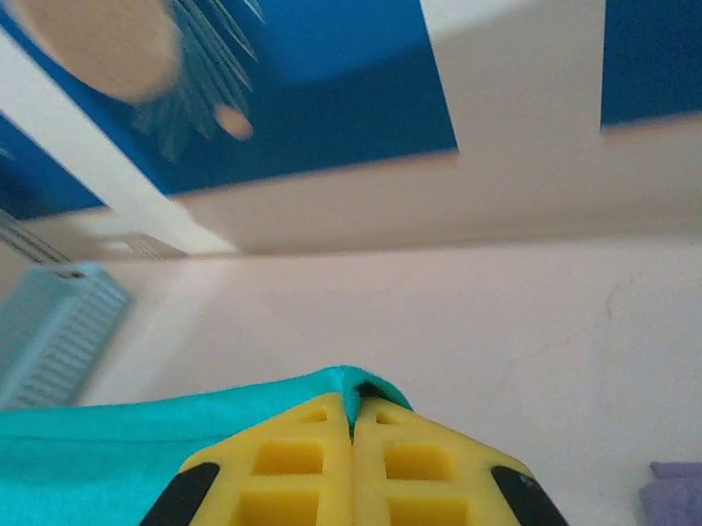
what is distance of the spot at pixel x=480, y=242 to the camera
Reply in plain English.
Estimated at 51.2 cm.

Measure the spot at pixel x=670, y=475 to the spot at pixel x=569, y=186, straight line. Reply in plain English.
They're about 26.1 cm apart.

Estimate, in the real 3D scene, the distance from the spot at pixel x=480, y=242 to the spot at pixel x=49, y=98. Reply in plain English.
It's about 53.5 cm.

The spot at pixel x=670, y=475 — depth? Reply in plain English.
Maybe 29.5 cm.

